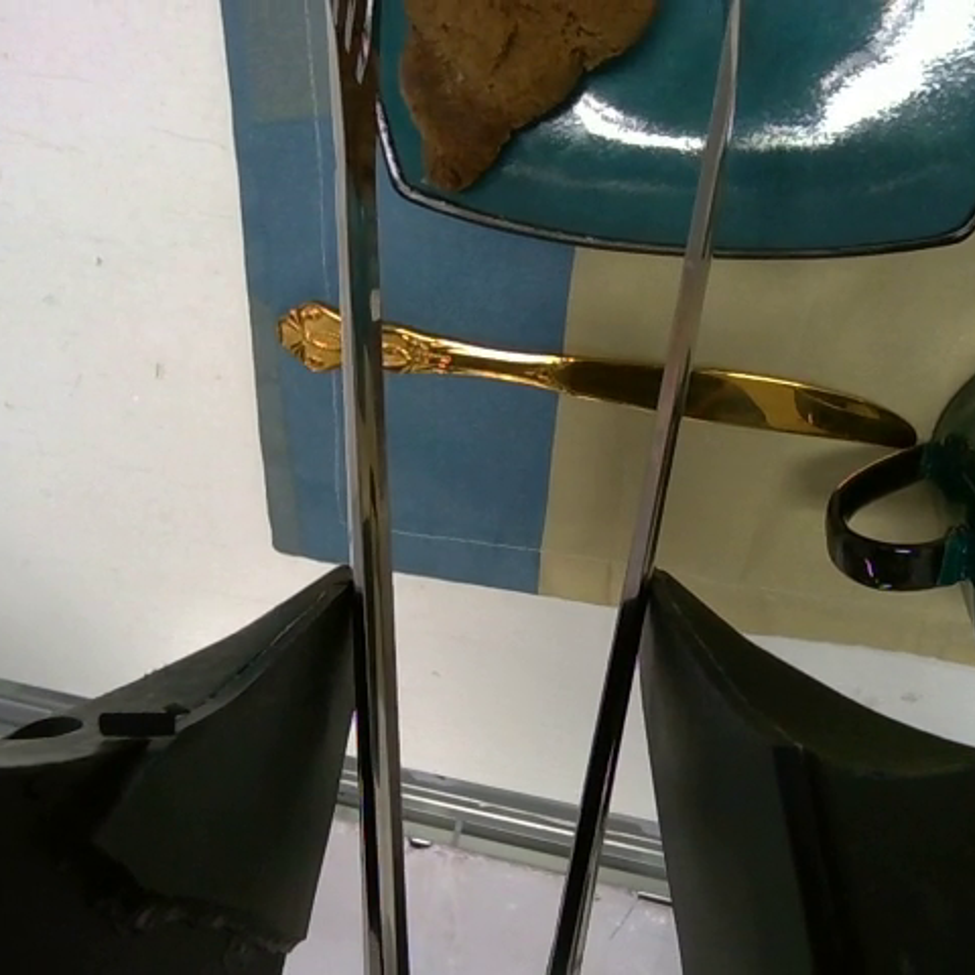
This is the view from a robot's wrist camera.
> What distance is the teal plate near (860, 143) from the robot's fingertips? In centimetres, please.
16 centimetres
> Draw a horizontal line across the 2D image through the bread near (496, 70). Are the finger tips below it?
yes
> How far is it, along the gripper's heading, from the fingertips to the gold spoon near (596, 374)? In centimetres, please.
13 centimetres
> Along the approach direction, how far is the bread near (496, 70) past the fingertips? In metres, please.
0.12 metres
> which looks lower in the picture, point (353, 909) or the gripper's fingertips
point (353, 909)
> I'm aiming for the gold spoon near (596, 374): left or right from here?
right
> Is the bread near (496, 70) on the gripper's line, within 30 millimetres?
no
